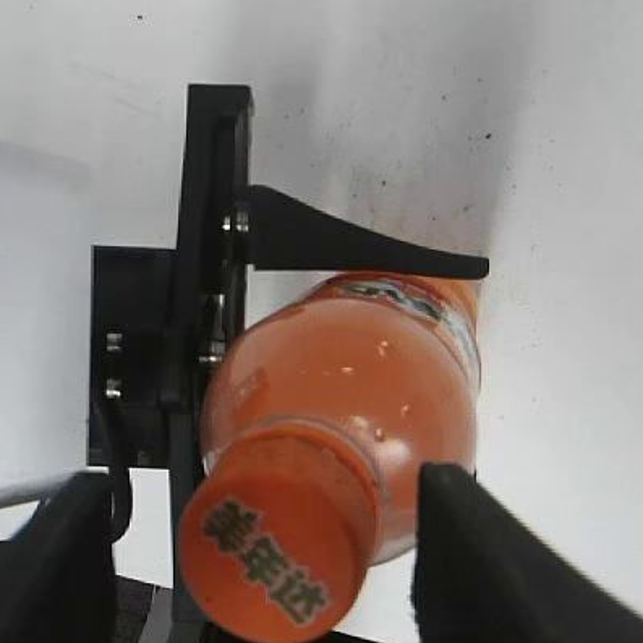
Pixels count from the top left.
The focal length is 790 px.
**If someone at the camera is told to take the rightmost of the two, which do they pick, the bottle at column 374, row 379 or the cap at column 274, row 553?
A: the cap
B: the bottle**
B

**If you average the pixel positions of the cap at column 274, row 553 and the bottle at column 374, row 379, is the result to the left or right of the cap at column 274, row 553?
A: right
B: left**
A

